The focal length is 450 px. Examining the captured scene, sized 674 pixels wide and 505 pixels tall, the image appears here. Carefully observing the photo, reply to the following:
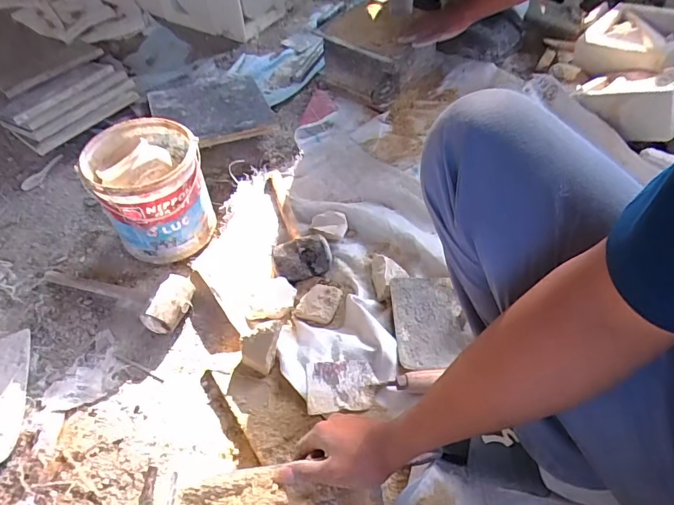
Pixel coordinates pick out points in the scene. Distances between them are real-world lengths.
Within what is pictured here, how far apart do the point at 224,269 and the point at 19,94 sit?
706 mm

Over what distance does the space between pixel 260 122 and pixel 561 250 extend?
72.5cm

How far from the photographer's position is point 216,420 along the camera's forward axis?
0.66 meters

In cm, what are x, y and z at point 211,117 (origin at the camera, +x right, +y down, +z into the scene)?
(-26.4, -28.5, 95.6)

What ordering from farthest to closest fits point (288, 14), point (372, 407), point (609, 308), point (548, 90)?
1. point (288, 14)
2. point (548, 90)
3. point (372, 407)
4. point (609, 308)

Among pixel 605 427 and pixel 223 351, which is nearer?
pixel 605 427

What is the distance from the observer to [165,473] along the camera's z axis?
0.61 meters

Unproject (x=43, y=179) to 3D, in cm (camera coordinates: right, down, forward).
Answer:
(-62.5, -15.5, 96.7)

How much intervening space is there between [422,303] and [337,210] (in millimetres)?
245

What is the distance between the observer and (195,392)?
68.7 cm

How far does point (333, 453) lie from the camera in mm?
473

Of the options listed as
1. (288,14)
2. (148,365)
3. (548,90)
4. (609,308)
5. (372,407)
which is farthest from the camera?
(288,14)

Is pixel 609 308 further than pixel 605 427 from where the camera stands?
No

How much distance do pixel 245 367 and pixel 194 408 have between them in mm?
94

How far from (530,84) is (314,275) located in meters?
0.76

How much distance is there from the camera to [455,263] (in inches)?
17.83

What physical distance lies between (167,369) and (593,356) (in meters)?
0.60

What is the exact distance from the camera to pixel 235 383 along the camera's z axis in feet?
2.20

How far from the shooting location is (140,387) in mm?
691

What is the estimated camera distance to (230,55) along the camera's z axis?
118.0 cm

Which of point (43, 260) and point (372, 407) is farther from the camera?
point (43, 260)

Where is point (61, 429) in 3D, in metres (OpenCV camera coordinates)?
(-0.393, 0.252, 0.647)

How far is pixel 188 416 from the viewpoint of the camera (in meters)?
0.66
